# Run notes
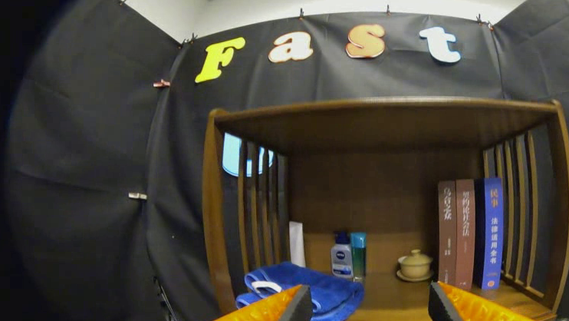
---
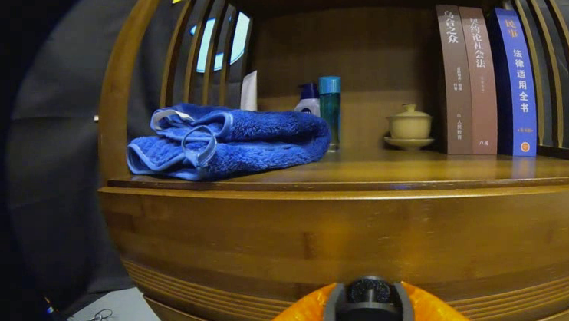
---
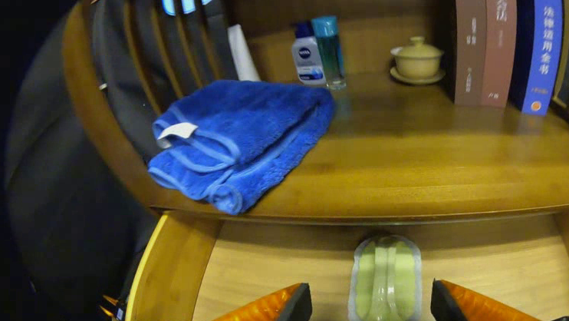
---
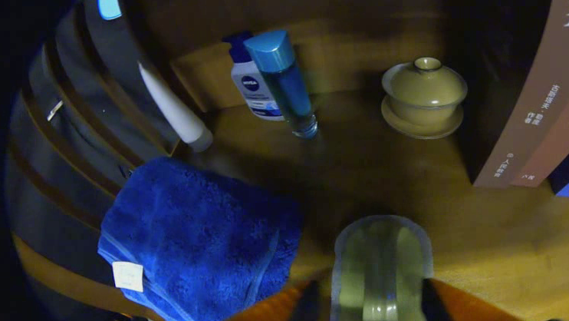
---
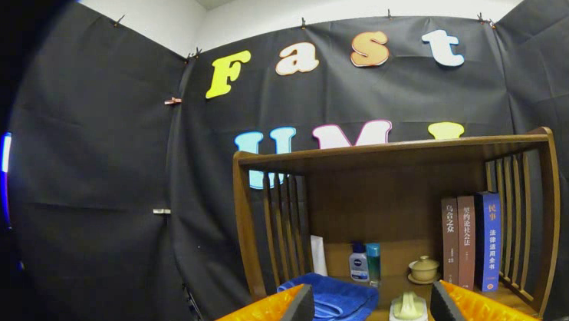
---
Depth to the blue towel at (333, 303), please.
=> 395 mm.
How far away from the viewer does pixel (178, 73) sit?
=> 1544 mm.
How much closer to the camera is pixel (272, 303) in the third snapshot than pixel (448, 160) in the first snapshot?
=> 424 mm.
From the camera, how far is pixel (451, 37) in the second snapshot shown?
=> 248 mm.
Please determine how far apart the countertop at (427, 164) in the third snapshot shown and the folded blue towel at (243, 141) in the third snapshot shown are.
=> 161 mm.
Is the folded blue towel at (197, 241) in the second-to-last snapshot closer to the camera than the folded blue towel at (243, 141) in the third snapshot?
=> Yes.
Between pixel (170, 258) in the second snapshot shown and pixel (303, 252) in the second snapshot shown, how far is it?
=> 120 mm.
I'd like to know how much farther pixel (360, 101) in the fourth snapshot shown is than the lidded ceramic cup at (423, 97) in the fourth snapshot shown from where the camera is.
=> 106 mm.
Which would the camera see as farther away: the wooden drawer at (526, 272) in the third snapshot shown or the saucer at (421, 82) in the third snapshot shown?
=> The saucer.
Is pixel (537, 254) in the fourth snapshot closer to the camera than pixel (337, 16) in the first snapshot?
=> Yes.
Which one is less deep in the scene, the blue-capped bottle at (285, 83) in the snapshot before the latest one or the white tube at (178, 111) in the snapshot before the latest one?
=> The blue-capped bottle.
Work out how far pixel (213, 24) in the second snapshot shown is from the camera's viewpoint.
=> 376 mm.
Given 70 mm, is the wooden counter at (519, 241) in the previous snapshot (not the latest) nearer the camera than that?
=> No.
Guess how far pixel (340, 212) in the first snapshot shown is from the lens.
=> 617 mm.
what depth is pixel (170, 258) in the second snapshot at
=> 178 mm.
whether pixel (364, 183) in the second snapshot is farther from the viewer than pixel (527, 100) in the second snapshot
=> No.
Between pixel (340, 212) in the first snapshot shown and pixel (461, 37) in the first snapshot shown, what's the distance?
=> 1219 mm.
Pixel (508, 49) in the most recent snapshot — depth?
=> 778 mm.
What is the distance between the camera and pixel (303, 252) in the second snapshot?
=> 138 mm.
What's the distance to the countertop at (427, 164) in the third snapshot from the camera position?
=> 191 mm.
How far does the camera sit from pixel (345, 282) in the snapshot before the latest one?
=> 144 mm.
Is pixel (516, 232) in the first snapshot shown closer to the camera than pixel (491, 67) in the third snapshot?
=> No.
